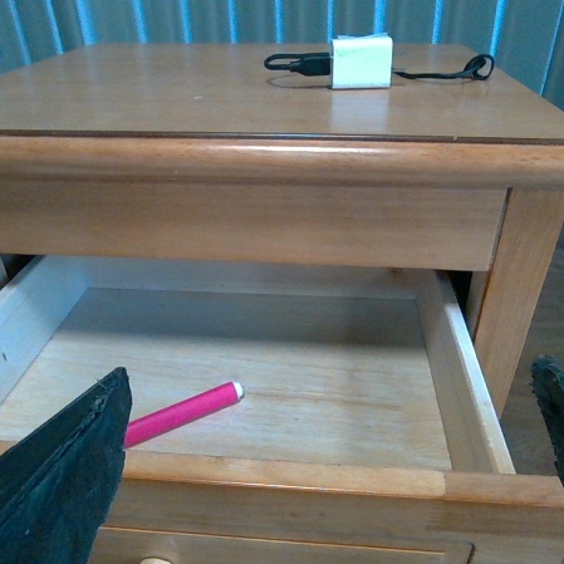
Input: alignment move for the drawer at pixel column 464, row 382? Reply in plain English.
Output: It needs 10.5 centimetres right and 15.1 centimetres down.
Input: Do you need to move left to be aligned with the charger at pixel column 361, row 60? True or false?
Output: false
Input: lateral delta fingertips to the pink marker at pixel column 182, row 415
Reply in plain English.
Output: 8.4 centimetres left to line up with the pink marker at pixel column 182, row 415.
